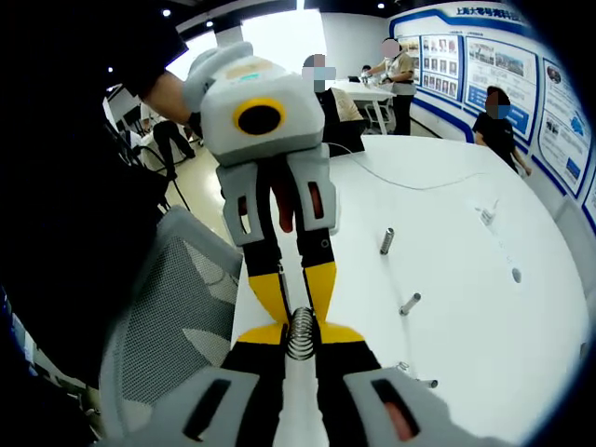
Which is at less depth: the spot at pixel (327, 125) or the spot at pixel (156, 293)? The spot at pixel (156, 293)
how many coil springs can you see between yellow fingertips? There is one.
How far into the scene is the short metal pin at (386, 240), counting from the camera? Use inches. 12.1 in
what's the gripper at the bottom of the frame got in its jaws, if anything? It's touching a metal coil spring, which sits between the yellow fingertips.
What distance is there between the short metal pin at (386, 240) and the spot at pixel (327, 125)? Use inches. 14.8 in
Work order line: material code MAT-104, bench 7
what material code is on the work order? MAT-104
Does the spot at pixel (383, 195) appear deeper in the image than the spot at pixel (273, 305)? Yes
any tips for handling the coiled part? Grip it lightly so it doesn't deform.
